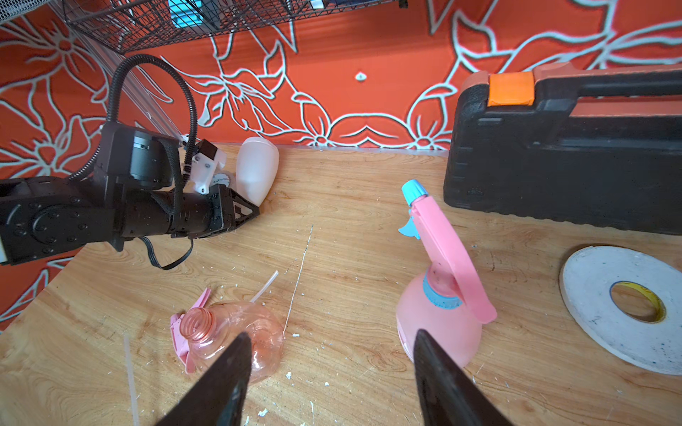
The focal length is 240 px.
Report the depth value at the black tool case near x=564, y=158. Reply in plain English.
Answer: The distance from the camera to the black tool case near x=564, y=158 is 238 millimetres.
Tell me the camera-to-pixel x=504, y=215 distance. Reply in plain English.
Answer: The estimated depth of pixel x=504, y=215 from the camera is 352 millimetres.
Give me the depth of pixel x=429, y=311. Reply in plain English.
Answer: The distance from the camera to pixel x=429, y=311 is 193 millimetres.
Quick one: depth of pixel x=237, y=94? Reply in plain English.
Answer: From where the picture was taken, pixel x=237, y=94 is about 550 millimetres away.
